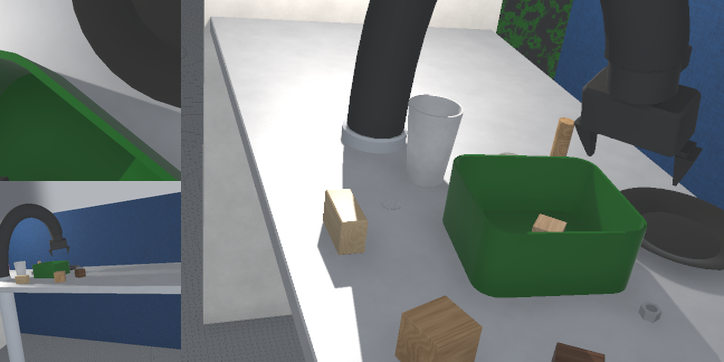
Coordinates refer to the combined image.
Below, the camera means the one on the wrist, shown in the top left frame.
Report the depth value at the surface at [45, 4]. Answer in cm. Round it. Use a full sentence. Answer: The depth of the surface at [45, 4] is 23 centimeters.
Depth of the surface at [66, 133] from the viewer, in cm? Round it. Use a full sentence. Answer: The depth of the surface at [66, 133] is 22 centimeters.
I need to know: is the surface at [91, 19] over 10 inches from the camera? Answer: no
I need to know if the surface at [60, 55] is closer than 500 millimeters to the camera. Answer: yes
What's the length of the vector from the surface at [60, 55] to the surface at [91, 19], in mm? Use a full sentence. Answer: The actual distance between the surface at [60, 55] and the surface at [91, 19] is close to 35 millimeters.
